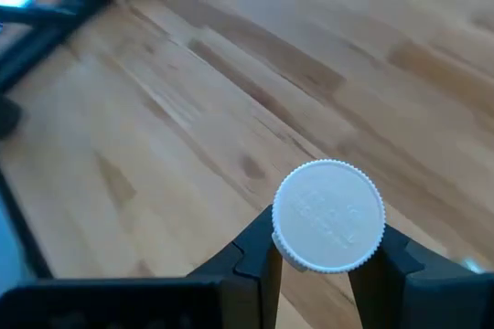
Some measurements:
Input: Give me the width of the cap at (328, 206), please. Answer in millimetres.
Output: My estimate is 25 millimetres.
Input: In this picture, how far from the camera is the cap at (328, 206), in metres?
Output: Approximately 0.067 metres.
